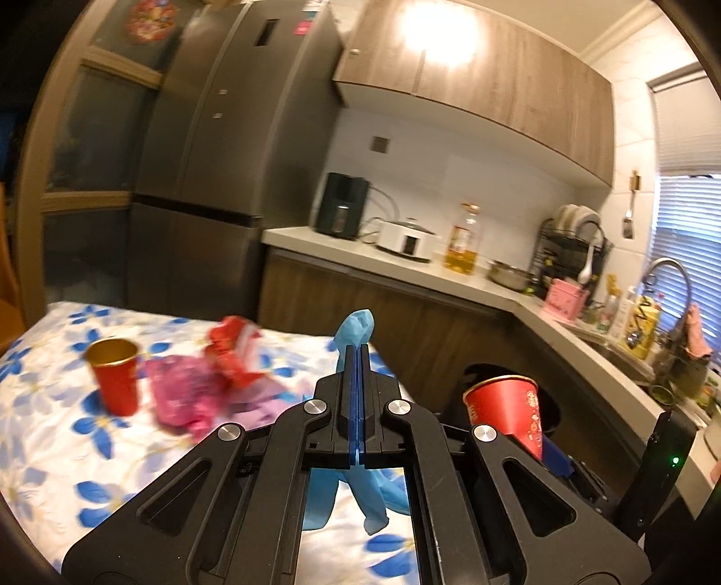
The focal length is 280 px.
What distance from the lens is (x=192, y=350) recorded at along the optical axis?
40.4cm

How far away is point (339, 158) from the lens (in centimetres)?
138.7

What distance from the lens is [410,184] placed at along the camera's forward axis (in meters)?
1.378

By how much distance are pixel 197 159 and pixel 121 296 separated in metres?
0.810

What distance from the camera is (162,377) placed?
233 mm

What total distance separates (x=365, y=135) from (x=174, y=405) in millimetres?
1489

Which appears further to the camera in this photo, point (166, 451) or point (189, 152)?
point (189, 152)

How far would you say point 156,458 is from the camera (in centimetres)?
19.1

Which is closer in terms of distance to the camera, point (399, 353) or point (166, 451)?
point (166, 451)

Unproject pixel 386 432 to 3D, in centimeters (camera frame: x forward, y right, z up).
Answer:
(7.5, 0.9, -4.4)

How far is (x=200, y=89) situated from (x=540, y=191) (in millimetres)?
1785

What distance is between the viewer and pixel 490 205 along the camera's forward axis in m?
1.350

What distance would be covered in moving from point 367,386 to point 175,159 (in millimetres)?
1131

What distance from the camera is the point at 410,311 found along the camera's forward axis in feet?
3.192

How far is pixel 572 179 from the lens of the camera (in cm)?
112.9

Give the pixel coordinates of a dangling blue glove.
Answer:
(360,496)

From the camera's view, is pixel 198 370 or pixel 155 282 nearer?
pixel 198 370

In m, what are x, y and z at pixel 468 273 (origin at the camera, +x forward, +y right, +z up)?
(1.235, 0.529, 0.064)
